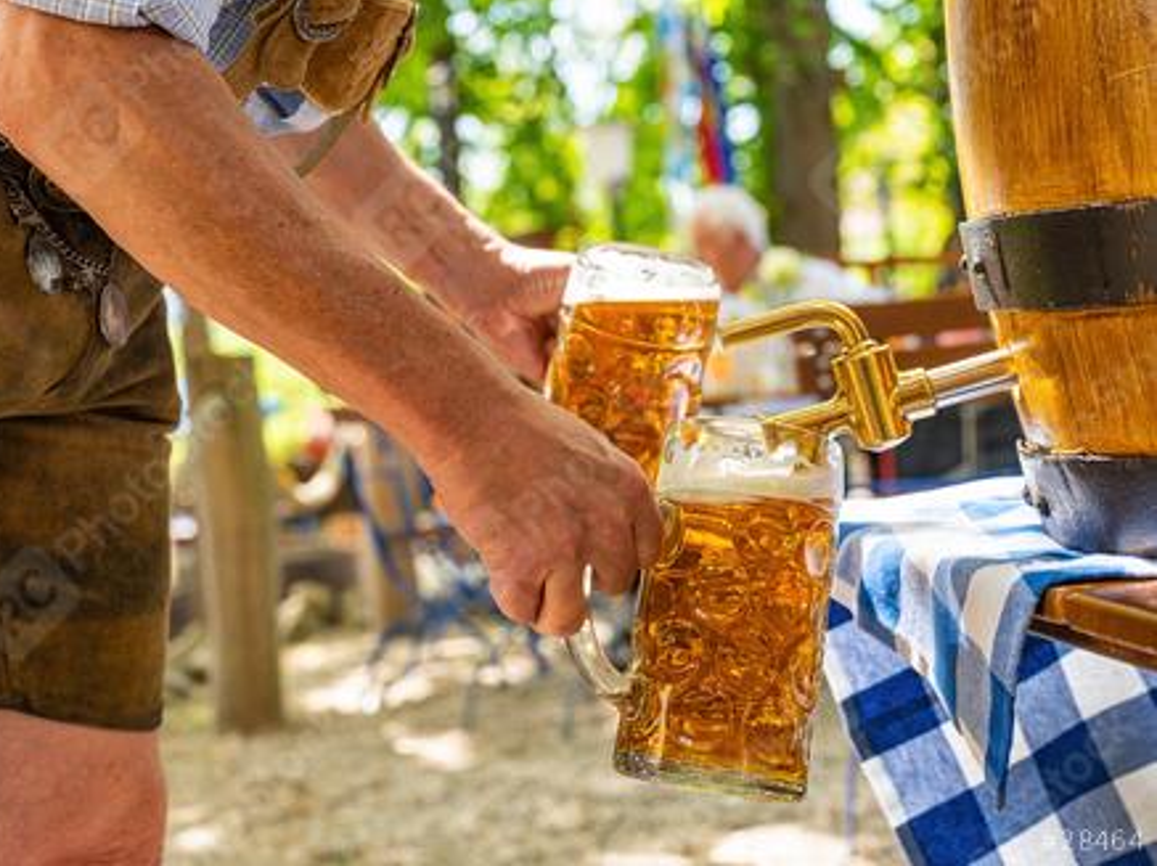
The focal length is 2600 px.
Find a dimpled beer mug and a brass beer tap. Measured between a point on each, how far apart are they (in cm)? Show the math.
Dimpled beer mug: at (729, 613), depth ≈ 136.9 cm
Brass beer tap: at (869, 380), depth ≈ 141.6 cm
Difference across the image ≈ 14.8 cm
Depth difference = 141.6 − 136.9 = 4.7 cm
Total distance = √(difference across the image² + depth difference²) = √(14.8² + 4.7²) = 15.5 cm
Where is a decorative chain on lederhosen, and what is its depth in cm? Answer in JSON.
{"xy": [59, 239], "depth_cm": 162.4}
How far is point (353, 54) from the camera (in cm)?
163.7
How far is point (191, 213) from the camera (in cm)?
135.8
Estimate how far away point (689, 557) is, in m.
1.377
